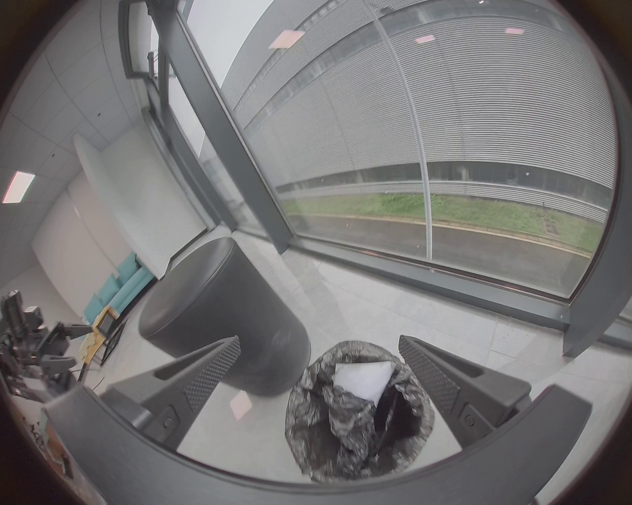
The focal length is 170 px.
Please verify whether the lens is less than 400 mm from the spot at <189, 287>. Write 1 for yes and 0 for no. 1
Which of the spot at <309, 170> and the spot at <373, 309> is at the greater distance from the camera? The spot at <309, 170>.
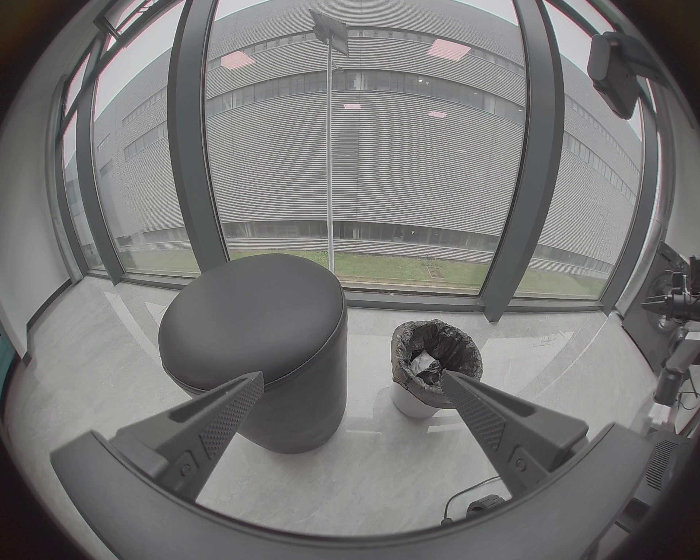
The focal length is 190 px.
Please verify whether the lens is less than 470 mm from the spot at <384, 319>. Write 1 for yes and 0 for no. 0
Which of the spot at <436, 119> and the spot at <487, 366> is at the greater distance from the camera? The spot at <487, 366>.
